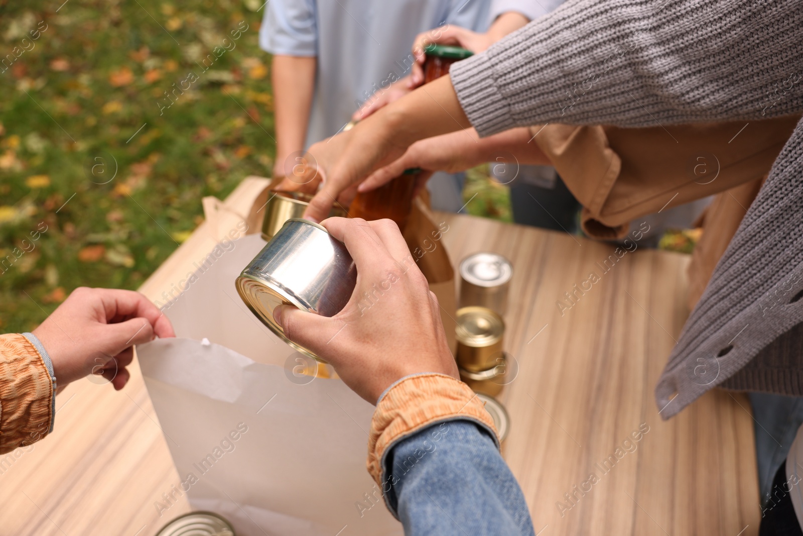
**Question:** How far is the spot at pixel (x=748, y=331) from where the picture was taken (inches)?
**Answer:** Estimated at 24 inches.

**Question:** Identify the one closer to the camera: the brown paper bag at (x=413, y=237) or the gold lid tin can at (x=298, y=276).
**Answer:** The gold lid tin can is nearer.

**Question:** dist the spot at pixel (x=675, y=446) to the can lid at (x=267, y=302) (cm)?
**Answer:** It comes to 44 centimeters.

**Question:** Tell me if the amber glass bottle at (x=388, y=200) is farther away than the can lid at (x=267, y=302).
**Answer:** Yes

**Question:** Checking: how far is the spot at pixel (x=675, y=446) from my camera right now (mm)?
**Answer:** 722 millimeters.

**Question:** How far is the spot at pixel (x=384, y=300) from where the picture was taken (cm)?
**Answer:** 49 centimeters.

